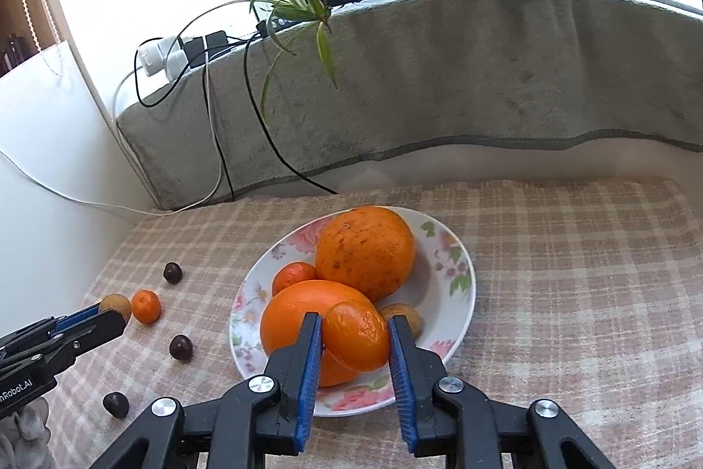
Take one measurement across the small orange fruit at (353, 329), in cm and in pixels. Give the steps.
Physical span ≈ 2.8 cm
Endpoints: (346, 301), (364, 372)
Apparent span = √((364 - 346)² + (372 - 301)²) = 73 px
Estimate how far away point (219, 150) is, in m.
0.406
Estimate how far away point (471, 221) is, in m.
0.279
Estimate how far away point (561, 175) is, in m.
0.284
